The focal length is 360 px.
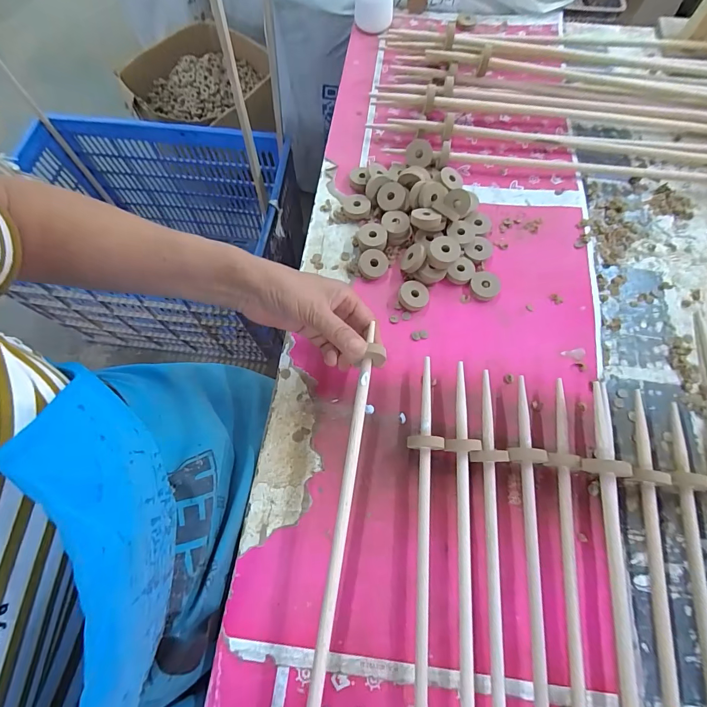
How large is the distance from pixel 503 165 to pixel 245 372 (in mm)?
454

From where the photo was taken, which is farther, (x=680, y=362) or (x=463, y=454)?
(x=680, y=362)

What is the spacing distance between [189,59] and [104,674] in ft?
4.850

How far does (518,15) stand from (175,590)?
0.921 metres

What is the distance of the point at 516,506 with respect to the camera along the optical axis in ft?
1.158

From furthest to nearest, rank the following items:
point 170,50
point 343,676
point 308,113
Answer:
point 170,50, point 308,113, point 343,676

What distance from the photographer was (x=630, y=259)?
454mm

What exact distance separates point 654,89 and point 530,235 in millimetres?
324

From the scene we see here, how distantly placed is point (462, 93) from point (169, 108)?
1031 mm

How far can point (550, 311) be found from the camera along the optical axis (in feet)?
1.380

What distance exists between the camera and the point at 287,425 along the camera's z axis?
14.85 inches

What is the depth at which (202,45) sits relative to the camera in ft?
3.825

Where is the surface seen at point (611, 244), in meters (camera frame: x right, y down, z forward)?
(0.326, -0.137, 0.459)

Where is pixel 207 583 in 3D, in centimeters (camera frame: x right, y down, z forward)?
(-11.8, 18.6, 29.3)

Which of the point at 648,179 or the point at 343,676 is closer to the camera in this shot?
the point at 343,676

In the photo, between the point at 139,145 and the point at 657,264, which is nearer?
the point at 657,264

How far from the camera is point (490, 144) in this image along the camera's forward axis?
51.5 cm

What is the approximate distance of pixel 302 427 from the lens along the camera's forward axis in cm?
37.7

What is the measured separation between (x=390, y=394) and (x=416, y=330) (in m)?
0.082

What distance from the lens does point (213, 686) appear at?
29.9cm

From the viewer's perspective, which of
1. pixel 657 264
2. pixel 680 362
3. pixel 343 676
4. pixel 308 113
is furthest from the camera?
pixel 308 113

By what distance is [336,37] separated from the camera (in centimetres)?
67.1

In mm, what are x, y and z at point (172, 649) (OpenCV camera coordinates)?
(-122, 199, 244)
